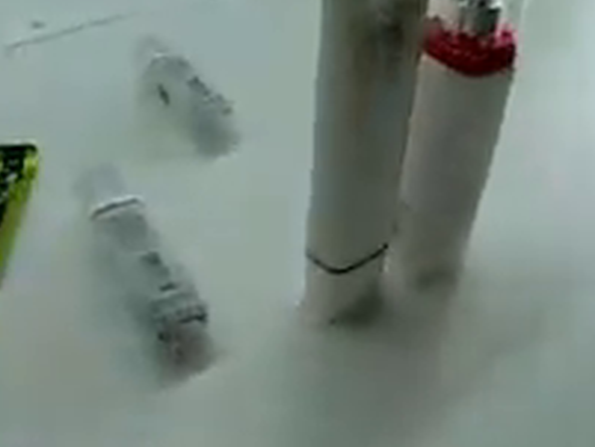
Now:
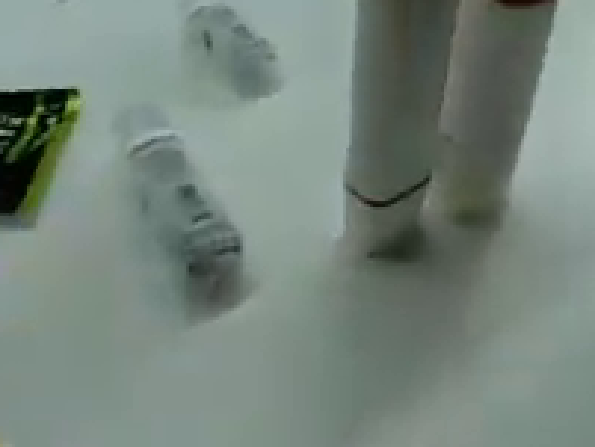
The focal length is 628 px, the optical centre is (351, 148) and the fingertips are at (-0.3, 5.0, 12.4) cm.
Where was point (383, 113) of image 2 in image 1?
[344, 184]
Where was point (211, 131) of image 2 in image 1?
[171, 190]
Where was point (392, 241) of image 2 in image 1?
[352, 307]
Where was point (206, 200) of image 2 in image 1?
[170, 269]
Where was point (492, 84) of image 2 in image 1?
[451, 152]
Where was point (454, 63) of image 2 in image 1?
[413, 133]
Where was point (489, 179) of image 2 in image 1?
[447, 243]
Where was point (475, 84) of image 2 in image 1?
[433, 152]
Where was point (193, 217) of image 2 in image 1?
[160, 286]
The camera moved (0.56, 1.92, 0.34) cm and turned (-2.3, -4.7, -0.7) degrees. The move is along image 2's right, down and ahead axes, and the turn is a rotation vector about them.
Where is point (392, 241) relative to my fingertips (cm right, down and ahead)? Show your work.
In image 1: (352, 307)
Lens distortion: too large to triangulate
Depth by eye ≈ 29.5 cm
Right of the camera = (x − centre x) × depth ÷ focal length = (392 − 351) × 29.5 ÷ 628 = 1.9 cm
Down from the camera = (y − centre y) × depth ÷ focal length = (241 − 148) × 29.5 ÷ 628 = 4.4 cm
Offset = (right, down, depth) − fingertips = (1.9, 4.4, 29.5) − (-0.3, 5.0, 12.4) = (2.2, -0.6, 17.1) cm
Between the fingers? no
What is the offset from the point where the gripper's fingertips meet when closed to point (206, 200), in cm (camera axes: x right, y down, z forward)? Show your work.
In image 1: (170, 269)
Lens distortion: too large to triangulate
Depth by eye ≈ 27.6 cm
Right of the camera ≈ -6.6 cm
Down from the camera ≈ 2.3 cm
Offset = (right, down, depth) − fingertips = (-6.6, 2.3, 27.6) − (-0.3, 5.0, 12.4) = (-6.3, -2.7, 15.2) cm
Between the fingers? no
